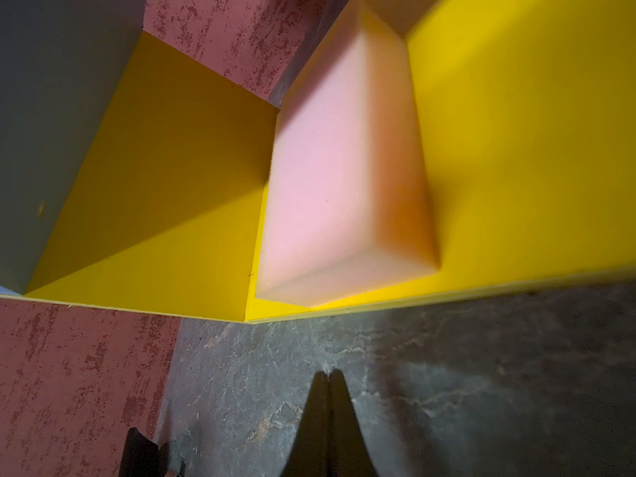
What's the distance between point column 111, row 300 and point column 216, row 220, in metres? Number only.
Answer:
0.080
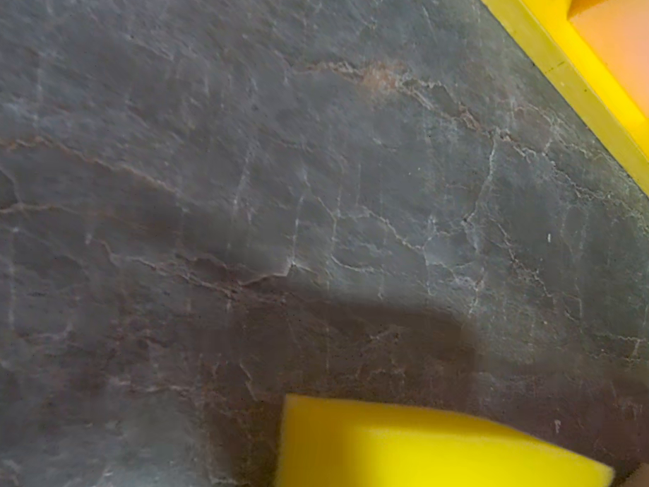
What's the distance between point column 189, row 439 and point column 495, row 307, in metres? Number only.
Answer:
0.135
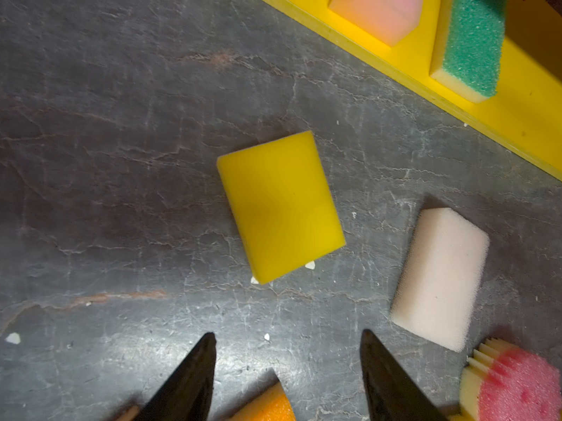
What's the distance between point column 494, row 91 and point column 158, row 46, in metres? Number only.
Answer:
0.309
